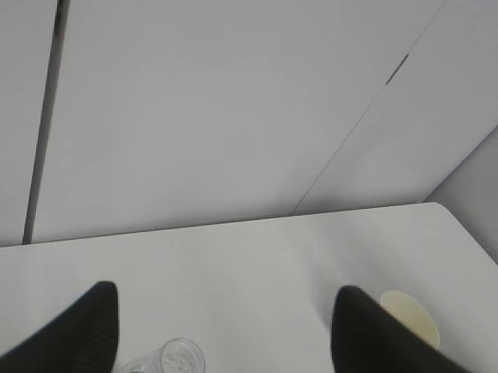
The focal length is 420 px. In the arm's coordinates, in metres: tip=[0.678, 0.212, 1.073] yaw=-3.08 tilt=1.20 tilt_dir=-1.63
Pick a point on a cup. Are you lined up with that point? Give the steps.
Cup: pixel (412, 314)
Going straight down, the gripper lands: below the picture
Offset right in the picture ≈ 0.313 m
Offset up in the picture ≈ 0.199 m
Picture right, in the arm's axes = (cos(yaw), sin(yaw)) = (cos(-3.08), sin(-3.08)) = (-0.998, -0.062)
Picture up, in the arm's axes = (-sin(yaw), cos(yaw)) = (0.062, -0.998)
Move = offset right * picture right + offset up * picture up = 0.313 * (-0.998, -0.062) + 0.199 * (0.062, -0.998) = (-0.300, -0.218) m
Goal = tip + move = (0.678, 0.212) + (-0.300, -0.218) = (0.378, -0.006) m
Distance to move = sqrt((-0.300)^2 + (-0.218)^2) = 0.371 m
Lined up (within 0.02 m)? 0.371 >= 0.02, so no
